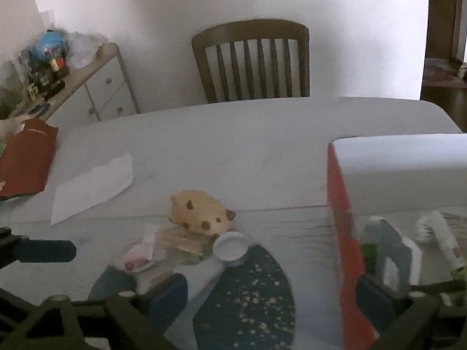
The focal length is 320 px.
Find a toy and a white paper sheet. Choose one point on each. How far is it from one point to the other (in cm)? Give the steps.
Toy: pixel (199, 212), depth ≈ 34.8 cm
White paper sheet: pixel (93, 188), depth ≈ 47.1 cm
Difference in the image plane ≈ 22.5 cm
Depth difference = 47.1 - 34.8 = 12.3 cm
Total distance = √(difference in the image plane² + depth difference²) = √(22.5² + 12.3²) = 25.6 cm
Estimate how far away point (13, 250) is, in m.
0.18
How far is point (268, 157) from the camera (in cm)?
47.4
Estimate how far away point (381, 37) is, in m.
1.10
